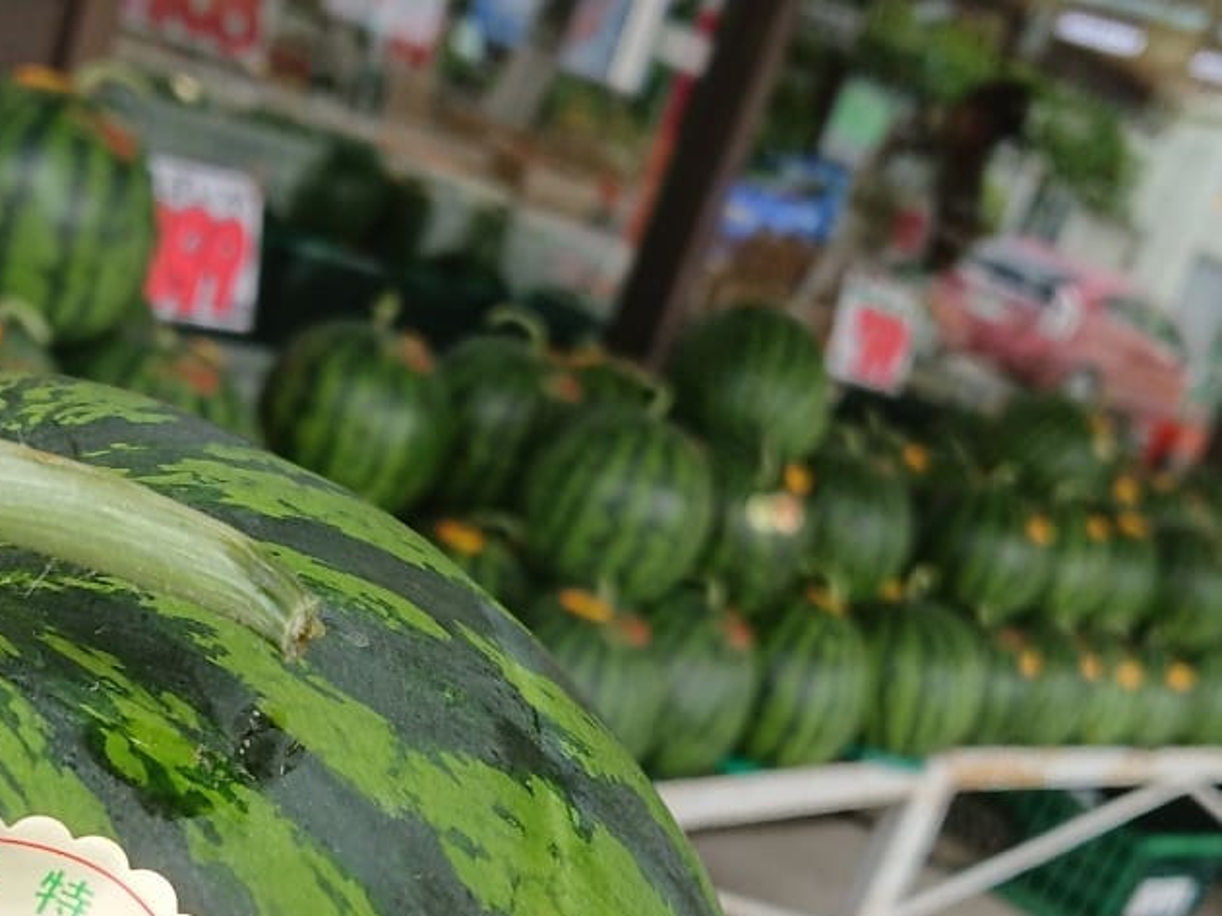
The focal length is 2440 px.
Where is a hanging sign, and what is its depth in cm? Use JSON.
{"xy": [206, 244], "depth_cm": 295.1}
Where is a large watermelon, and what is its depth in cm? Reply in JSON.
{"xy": [33, 202], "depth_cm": 238.2}
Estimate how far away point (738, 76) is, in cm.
342.9
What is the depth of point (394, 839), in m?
1.352
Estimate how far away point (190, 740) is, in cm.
133.2
